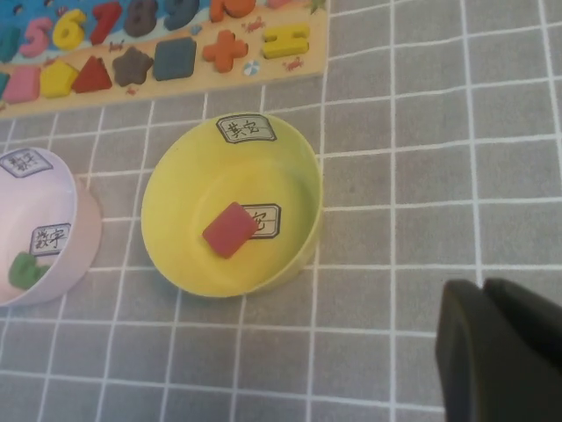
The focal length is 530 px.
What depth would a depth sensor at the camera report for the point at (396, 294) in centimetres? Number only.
32

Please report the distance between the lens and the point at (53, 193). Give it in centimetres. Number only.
43

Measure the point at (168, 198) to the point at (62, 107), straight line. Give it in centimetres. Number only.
18

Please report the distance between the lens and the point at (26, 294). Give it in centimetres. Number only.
36

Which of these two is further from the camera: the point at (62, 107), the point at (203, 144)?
point at (62, 107)

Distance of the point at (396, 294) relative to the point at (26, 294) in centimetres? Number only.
25

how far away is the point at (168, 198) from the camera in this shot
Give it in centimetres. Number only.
36

